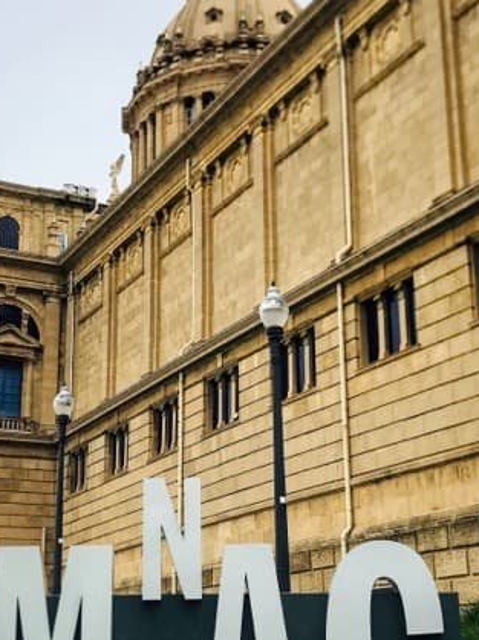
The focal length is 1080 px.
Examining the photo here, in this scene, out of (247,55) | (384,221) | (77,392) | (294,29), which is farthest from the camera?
(247,55)

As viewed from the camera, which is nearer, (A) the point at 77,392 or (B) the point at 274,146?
(B) the point at 274,146

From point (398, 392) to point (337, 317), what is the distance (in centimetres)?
355

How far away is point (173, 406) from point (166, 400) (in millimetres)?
660

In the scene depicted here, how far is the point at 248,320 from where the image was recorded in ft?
106

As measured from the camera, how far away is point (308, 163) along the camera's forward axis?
30983 mm

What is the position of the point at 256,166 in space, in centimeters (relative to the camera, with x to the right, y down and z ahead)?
(52, -478, 3385)

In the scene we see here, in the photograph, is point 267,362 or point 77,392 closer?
point 267,362

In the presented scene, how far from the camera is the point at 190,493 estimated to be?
36.1 feet

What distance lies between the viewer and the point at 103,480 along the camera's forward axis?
142 ft

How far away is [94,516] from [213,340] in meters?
13.0

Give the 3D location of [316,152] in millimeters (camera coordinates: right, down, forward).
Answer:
(2140, -4700, 30603)

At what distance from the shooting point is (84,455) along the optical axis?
1817 inches

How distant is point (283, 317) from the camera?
16.1 meters

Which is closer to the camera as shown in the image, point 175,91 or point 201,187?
point 201,187

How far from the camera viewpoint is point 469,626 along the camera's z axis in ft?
49.7

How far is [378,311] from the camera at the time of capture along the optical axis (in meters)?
26.4

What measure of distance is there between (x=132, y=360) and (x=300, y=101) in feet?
48.5

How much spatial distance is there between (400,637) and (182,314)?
1129 inches

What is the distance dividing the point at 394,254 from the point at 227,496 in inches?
416

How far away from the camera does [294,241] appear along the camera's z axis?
102 feet

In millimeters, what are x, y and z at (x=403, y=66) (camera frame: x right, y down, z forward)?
(4024, -6231, 26955)

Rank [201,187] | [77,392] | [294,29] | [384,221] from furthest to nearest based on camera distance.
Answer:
[77,392], [201,187], [294,29], [384,221]
